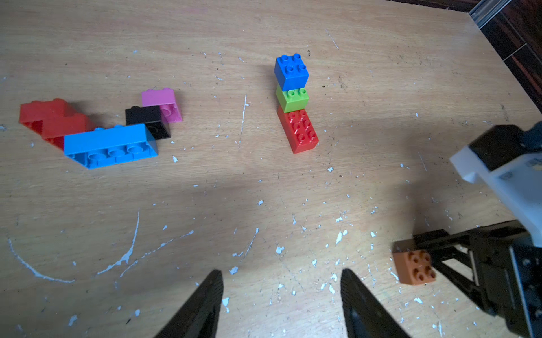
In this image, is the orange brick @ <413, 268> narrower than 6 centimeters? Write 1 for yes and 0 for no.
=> 1
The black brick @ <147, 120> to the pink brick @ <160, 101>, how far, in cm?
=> About 2.5 centimeters apart.
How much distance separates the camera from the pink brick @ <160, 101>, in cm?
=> Around 20.1 centimeters.
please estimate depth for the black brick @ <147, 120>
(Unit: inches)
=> I'd say 7.5 inches.
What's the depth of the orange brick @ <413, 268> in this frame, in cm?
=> Somewhere near 21.0 centimeters.
